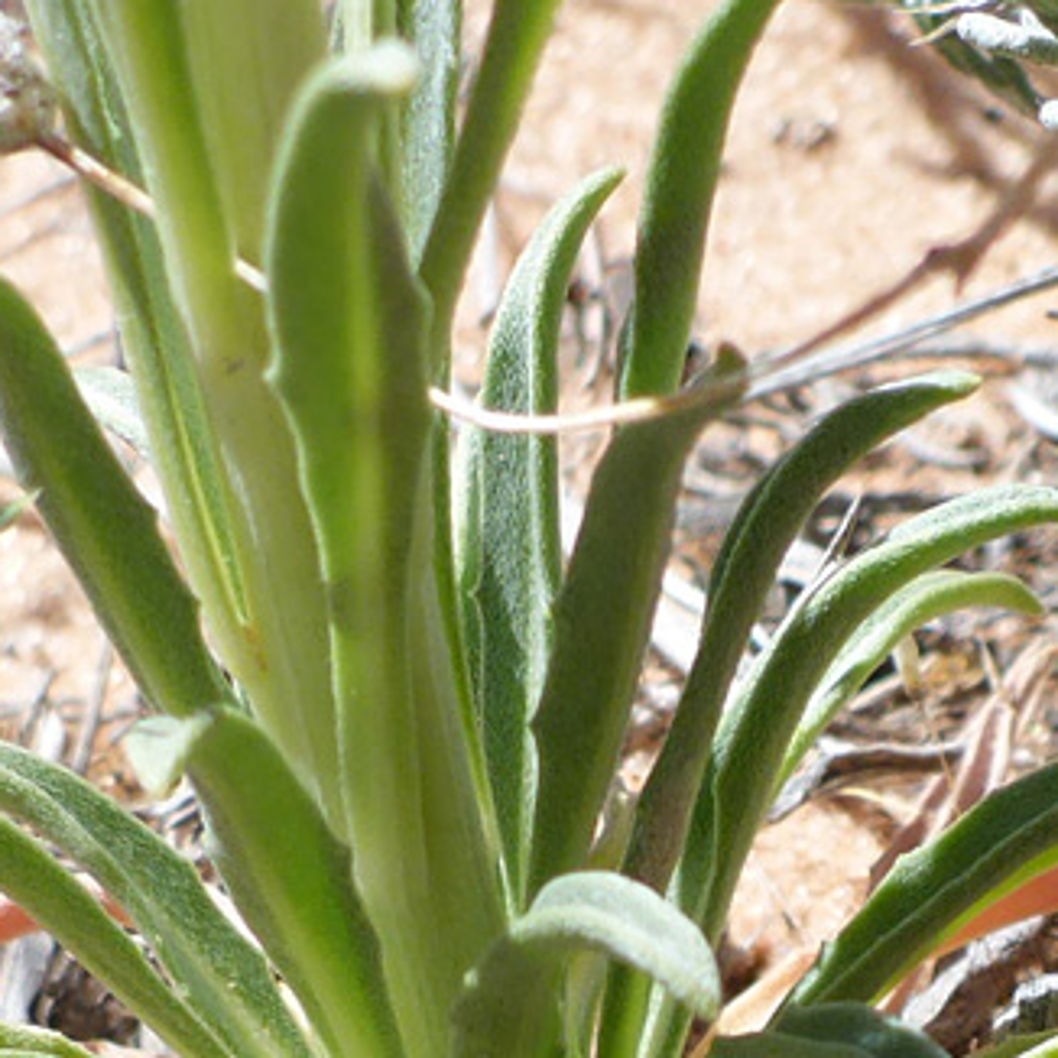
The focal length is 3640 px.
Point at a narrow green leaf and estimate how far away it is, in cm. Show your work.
Position in the image: (374, 530)
Edges: (326, 73), (433, 1027)
Size in the image = √((433 − 326)² + (1027 − 73)²) = 960 px
Physical size ≈ 5.5 cm
Distance = focal length × physical size ÷ size in the image = 3640 × 5.5 ÷ 960 = 20.9 cm
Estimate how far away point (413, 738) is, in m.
0.225
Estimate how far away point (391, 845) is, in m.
0.230
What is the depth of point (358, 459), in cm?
20.6
